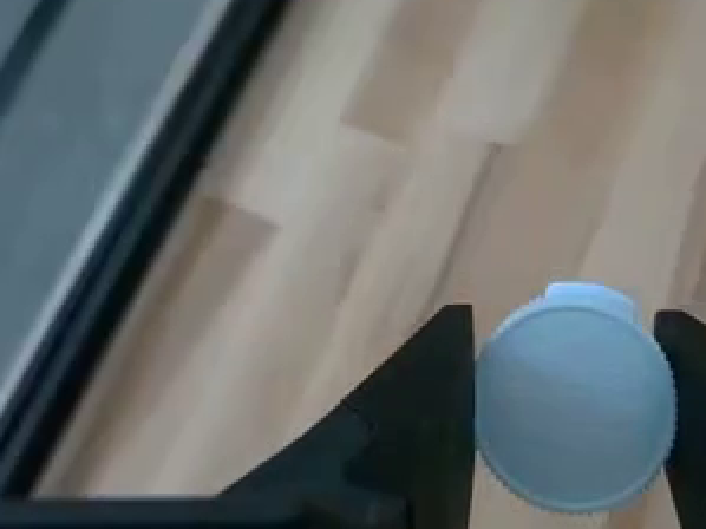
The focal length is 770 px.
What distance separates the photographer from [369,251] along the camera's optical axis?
337 mm

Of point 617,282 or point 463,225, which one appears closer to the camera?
point 617,282

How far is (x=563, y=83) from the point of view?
12.70 inches

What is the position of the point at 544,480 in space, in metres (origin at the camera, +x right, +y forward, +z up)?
(0.024, 0.094, -0.027)

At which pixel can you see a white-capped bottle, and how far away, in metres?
[574,400], 0.093 metres

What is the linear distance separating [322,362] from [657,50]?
0.645 ft

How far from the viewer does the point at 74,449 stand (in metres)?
0.36

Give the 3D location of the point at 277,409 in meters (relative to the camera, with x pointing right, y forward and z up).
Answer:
(-0.029, 0.335, -0.060)

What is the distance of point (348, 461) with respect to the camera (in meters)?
0.07

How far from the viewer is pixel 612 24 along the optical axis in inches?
12.61

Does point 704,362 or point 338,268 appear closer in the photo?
point 704,362

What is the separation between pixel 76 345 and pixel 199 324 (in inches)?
2.06

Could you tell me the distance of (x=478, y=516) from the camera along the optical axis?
11.61 inches

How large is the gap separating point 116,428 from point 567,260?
0.679 feet

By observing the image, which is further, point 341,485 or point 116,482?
point 116,482

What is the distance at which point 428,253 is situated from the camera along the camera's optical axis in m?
0.33

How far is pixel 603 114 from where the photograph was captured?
312 mm

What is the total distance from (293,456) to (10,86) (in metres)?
1.70
